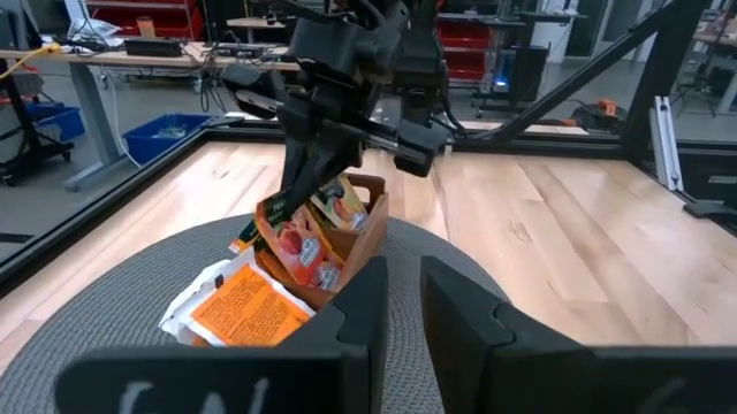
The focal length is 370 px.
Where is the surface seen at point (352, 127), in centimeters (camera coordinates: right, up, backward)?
(-1.5, 6.5, -29.1)

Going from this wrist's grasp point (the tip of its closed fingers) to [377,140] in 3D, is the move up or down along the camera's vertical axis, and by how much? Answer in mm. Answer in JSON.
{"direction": "up", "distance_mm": 74}

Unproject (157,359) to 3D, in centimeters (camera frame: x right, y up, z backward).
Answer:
(-2.0, -1.4, -3.4)

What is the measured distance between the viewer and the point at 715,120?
3.612 m

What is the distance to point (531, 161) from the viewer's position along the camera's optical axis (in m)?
0.606

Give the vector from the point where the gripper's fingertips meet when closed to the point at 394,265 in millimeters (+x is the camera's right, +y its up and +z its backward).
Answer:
(12, -34, -250)

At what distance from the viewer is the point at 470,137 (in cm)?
62.8

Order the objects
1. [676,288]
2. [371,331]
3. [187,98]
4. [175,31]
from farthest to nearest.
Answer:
1. [175,31]
2. [187,98]
3. [676,288]
4. [371,331]

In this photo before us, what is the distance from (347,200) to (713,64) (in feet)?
16.121

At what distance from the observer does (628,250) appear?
395 mm

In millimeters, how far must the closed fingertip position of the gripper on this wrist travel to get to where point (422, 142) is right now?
184

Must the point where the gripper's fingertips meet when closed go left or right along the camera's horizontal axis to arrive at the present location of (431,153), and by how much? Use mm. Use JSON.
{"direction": "right", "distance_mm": 35}

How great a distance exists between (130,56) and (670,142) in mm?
2138

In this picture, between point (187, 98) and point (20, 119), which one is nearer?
point (20, 119)

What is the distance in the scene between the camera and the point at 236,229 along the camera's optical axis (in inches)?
15.93

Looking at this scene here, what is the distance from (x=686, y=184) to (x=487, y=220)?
0.430m

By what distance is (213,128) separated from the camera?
65.2 centimetres

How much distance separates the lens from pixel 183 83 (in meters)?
3.902

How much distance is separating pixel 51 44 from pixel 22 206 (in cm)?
88.9

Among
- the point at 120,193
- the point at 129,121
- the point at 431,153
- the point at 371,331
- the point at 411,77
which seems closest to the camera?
the point at 371,331

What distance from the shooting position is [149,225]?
1.350ft

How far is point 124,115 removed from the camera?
3.025 metres

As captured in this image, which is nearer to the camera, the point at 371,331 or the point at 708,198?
the point at 371,331

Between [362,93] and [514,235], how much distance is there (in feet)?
0.793

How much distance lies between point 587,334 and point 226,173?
1.559 feet

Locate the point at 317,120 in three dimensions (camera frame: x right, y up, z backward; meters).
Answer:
(-0.043, 0.071, -0.293)
